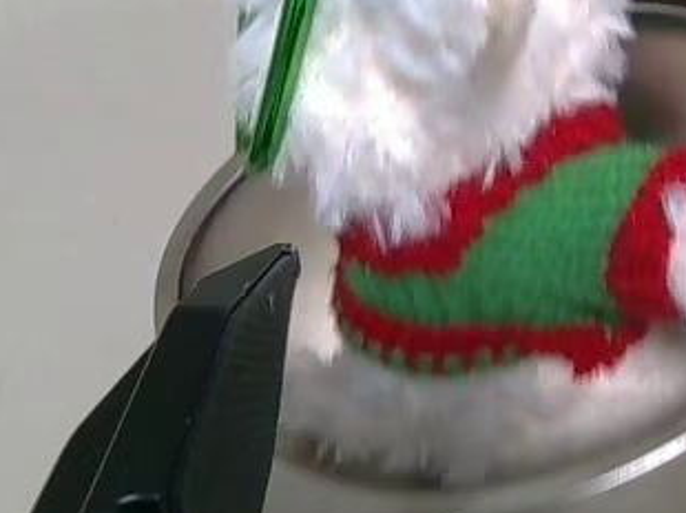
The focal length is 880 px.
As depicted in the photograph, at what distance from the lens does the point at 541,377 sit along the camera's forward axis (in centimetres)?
14.7

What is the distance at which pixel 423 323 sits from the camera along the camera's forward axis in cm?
15.2

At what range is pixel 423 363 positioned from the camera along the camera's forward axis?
15.5 centimetres

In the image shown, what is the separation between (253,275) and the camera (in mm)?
103

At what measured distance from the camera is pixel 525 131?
14.3 centimetres

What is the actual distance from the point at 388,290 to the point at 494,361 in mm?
22

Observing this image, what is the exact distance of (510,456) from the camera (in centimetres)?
14.7

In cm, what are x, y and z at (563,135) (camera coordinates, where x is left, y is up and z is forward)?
(-3.7, 2.0, 14.5)

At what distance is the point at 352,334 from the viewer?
0.16 meters

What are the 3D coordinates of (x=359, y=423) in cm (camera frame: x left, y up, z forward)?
(-0.3, -3.1, 16.4)

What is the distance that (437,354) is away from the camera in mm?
153

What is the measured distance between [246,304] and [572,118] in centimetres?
7.6

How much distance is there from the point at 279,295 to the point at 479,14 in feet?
0.17

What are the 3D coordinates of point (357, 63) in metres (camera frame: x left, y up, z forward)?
(-0.002, 0.030, 0.136)

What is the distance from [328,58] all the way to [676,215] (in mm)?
60

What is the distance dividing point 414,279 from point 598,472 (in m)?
0.04

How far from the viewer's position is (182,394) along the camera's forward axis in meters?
0.08

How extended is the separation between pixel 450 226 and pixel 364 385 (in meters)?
0.04
